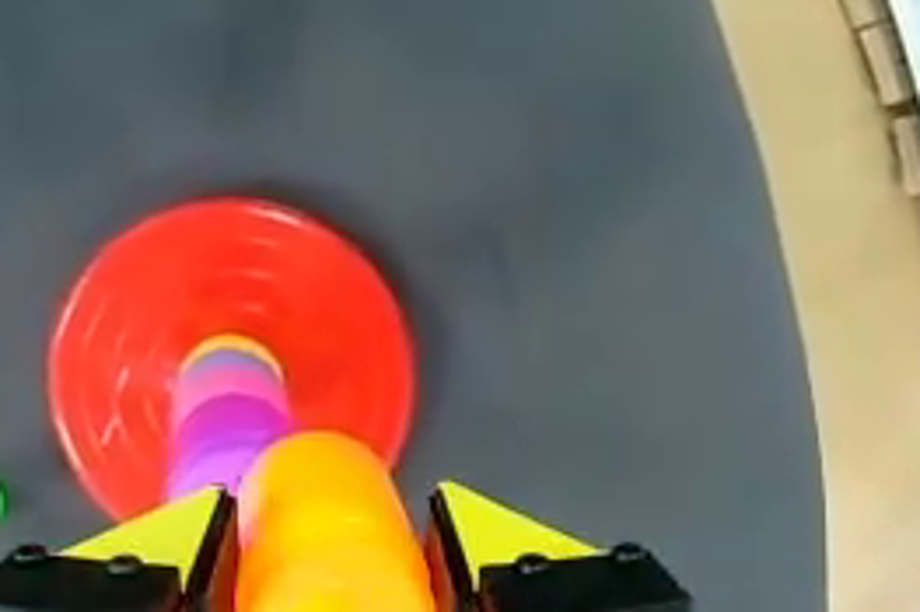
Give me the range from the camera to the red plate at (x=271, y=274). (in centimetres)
32.7cm.

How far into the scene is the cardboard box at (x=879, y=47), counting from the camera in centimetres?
121.5cm.

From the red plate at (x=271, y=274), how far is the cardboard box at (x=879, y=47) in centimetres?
147.9cm.

